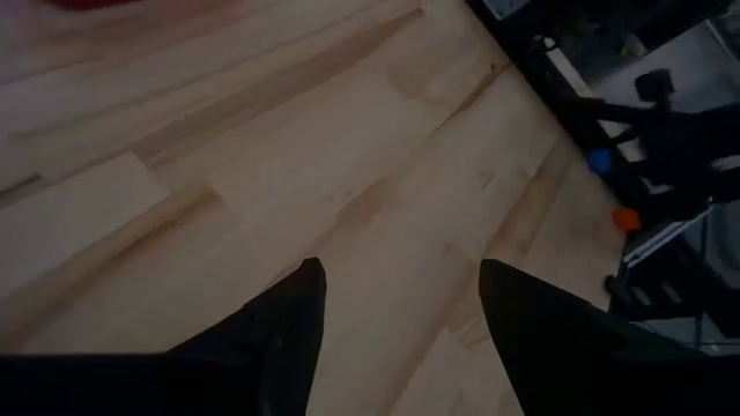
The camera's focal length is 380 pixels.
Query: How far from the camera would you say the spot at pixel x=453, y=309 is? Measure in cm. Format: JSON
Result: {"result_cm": 36.2}
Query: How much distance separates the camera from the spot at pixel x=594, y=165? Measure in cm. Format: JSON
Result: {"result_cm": 62.0}
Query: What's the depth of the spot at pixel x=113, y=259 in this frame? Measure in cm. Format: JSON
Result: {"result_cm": 23.3}
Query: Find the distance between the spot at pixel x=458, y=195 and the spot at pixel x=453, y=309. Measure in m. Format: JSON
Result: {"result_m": 0.128}
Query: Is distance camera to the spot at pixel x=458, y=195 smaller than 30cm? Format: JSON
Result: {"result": false}
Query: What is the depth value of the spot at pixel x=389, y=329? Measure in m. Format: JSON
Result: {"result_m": 0.318}
